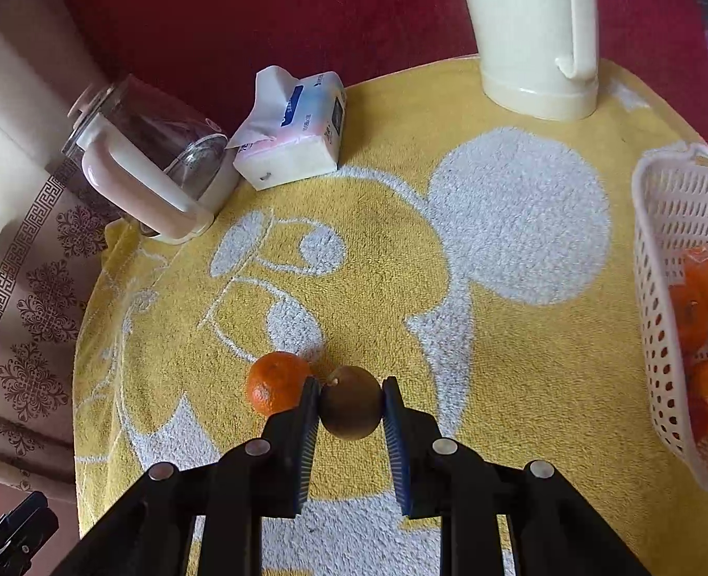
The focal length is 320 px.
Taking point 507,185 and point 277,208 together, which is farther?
point 277,208

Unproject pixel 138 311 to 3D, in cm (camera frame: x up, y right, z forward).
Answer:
(-2.2, -23.2, 28.9)

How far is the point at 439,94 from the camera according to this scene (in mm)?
280

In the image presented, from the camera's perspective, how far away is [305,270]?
0.742 ft

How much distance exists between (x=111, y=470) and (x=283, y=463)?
0.31 metres

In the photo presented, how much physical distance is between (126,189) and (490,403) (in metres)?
0.29

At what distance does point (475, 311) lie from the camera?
0.17 m

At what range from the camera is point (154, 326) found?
0.27 m

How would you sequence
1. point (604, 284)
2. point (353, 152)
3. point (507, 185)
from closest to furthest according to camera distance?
point (604, 284) < point (507, 185) < point (353, 152)

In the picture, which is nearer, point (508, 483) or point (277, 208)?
point (508, 483)

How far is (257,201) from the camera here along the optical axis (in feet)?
0.97

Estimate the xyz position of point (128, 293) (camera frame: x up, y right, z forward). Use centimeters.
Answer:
(-0.2, -27.8, 32.6)

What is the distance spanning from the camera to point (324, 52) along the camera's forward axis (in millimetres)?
587

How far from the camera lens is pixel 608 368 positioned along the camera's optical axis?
0.13 meters

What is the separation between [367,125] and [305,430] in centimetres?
29.2

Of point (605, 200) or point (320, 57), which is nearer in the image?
point (605, 200)

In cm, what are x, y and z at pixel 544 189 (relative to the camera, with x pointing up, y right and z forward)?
(7.1, 13.3, 18.9)

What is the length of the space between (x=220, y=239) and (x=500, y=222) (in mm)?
246

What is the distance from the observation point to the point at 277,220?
0.27 m

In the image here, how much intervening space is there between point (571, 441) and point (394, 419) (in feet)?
0.36

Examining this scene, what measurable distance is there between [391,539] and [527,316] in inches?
5.66

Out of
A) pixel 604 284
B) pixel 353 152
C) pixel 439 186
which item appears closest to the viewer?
pixel 604 284

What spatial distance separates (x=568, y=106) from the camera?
201 millimetres
